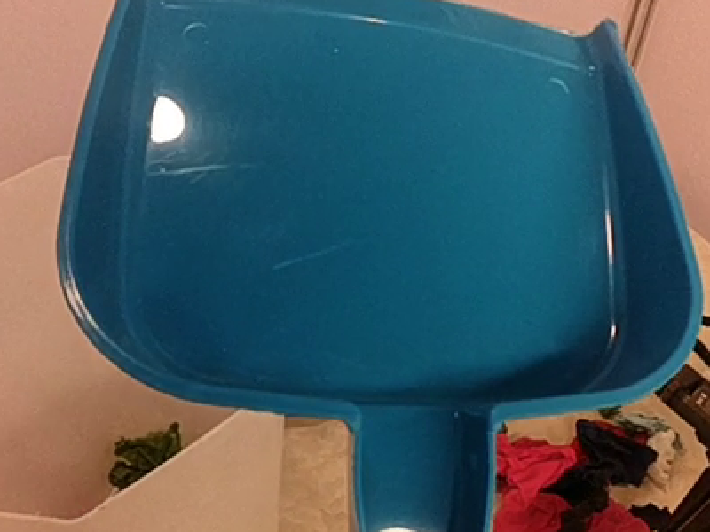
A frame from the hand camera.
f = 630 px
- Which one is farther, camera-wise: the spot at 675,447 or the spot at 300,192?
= spot at 675,447
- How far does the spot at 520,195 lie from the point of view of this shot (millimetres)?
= 131
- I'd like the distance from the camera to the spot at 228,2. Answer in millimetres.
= 135
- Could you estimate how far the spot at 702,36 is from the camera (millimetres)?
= 760
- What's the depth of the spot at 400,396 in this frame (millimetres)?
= 110
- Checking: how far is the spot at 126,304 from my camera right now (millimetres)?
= 106
